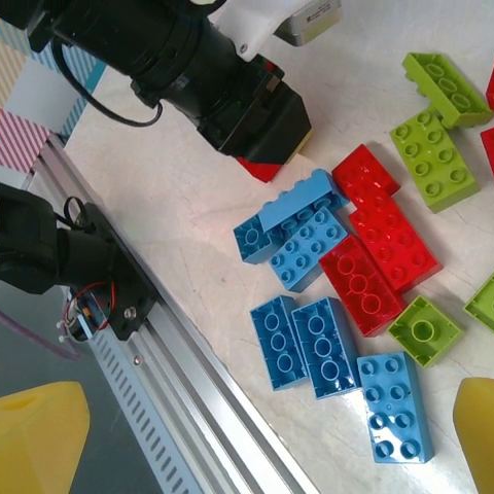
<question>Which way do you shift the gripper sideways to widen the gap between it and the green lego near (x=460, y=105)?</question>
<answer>left</answer>
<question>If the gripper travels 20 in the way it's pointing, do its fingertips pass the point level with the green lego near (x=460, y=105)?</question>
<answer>yes</answer>
